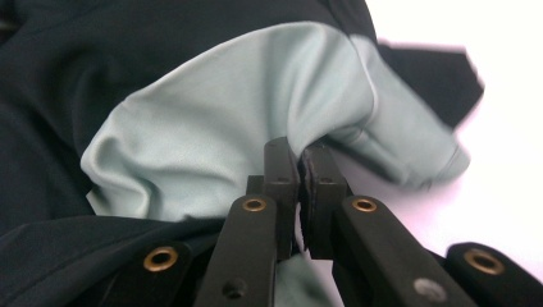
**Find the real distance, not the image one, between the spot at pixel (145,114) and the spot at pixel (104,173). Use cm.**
3.2

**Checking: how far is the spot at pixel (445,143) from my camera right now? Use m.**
0.131

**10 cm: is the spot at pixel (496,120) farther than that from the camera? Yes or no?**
yes

